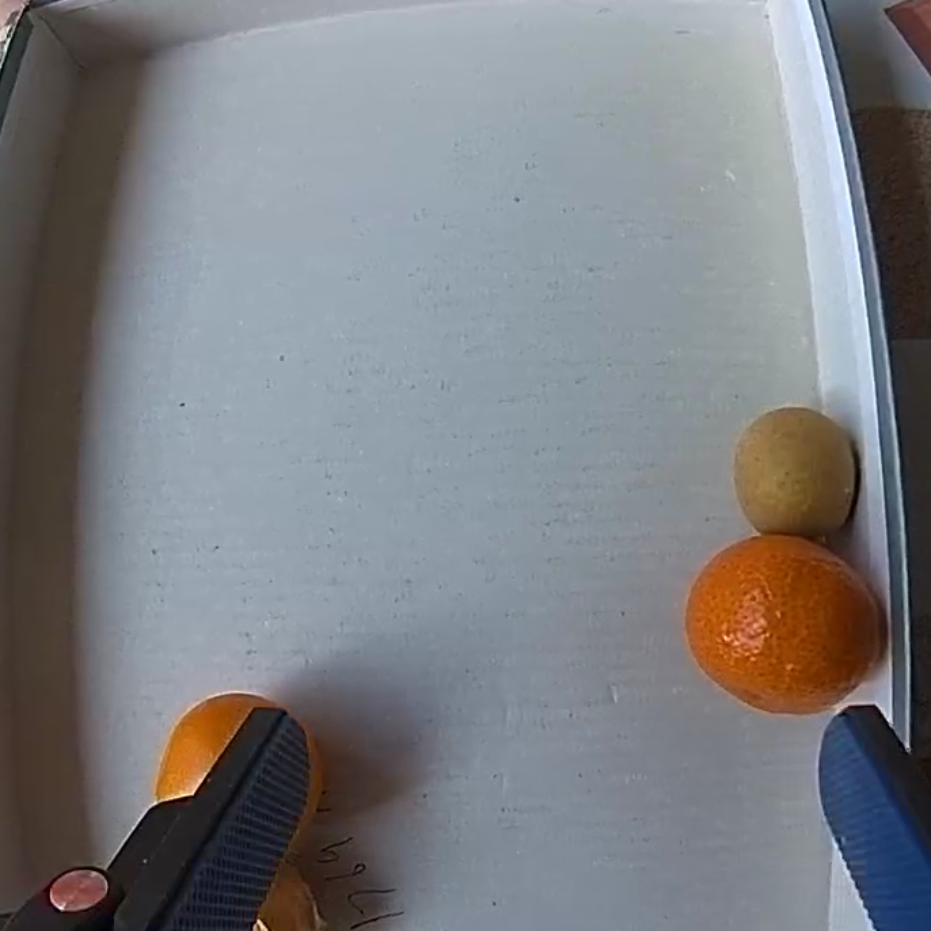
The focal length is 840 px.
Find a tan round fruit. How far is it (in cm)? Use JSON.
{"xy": [791, 468], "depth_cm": 16.0}
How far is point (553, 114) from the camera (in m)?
0.192
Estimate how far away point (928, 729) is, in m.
0.177
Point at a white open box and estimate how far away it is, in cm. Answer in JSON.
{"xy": [445, 255], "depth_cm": 18.7}
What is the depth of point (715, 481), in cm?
18.1
